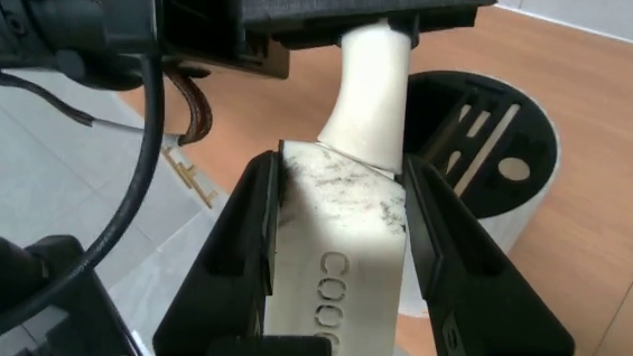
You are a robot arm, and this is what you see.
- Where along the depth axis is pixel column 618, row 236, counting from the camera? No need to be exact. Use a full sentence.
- The distance from the camera to pixel column 618, row 236 is 41 centimetres.
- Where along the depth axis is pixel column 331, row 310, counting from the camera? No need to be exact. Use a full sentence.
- The distance from the camera to pixel column 331, row 310 is 12 centimetres.
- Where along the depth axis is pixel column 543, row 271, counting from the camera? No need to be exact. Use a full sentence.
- The distance from the camera to pixel column 543, row 271 is 40 centimetres.
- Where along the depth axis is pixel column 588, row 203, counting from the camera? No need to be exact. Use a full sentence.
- The distance from the camera to pixel column 588, row 203 is 44 centimetres.
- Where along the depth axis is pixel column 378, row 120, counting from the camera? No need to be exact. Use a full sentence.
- The distance from the camera to pixel column 378, row 120 is 13 centimetres.
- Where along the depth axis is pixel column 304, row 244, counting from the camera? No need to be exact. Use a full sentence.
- The distance from the camera to pixel column 304, row 244 is 12 centimetres.
